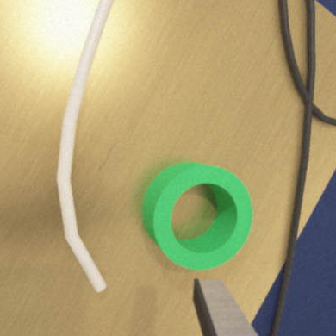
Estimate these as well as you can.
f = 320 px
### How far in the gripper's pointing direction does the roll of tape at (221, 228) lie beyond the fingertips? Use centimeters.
Approx. 6 centimeters

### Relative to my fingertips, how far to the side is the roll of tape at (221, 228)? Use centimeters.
7 centimeters right

